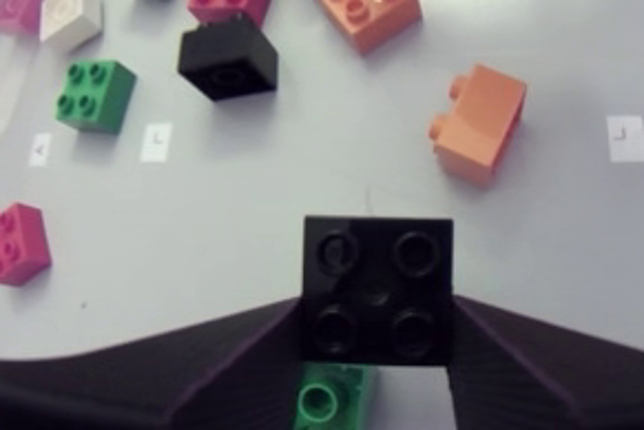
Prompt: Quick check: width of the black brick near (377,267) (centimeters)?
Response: About 3.2 centimeters.

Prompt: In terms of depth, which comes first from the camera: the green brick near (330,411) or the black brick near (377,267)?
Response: The black brick.

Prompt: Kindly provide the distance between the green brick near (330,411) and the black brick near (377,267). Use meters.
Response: About 0.074 meters.

